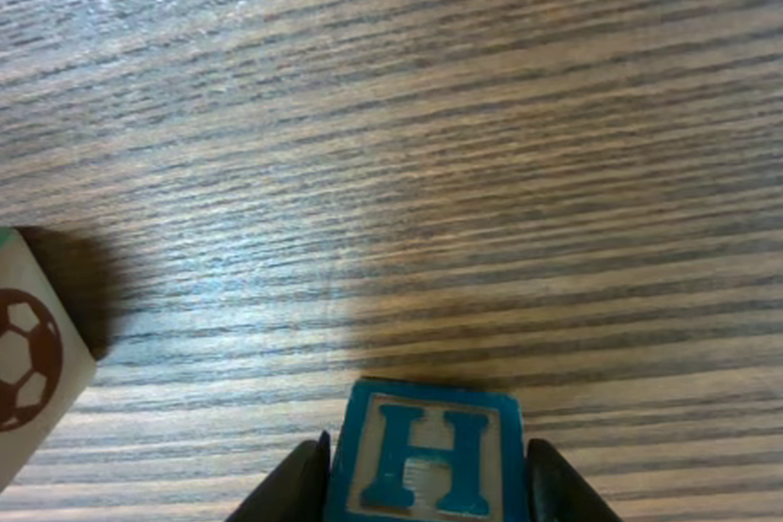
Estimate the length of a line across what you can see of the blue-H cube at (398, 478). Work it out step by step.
Actual span ≈ 2.8 cm
Endpoints: (331, 478), (522, 478)
Span in the image = 522 − 331 = 191 px
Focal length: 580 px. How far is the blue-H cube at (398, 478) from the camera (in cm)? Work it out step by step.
Distance = focal length × actual span ÷ span in the image = 580 × 2.8 ÷ 191 = 8.5 cm
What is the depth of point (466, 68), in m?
0.073
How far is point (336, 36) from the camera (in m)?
0.073
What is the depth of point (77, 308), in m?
0.101
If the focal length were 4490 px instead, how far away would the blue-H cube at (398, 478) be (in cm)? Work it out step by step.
Distance = focal length × actual span ÷ span in the image = 4490 × 2.8 ÷ 191 = 65.8 cm
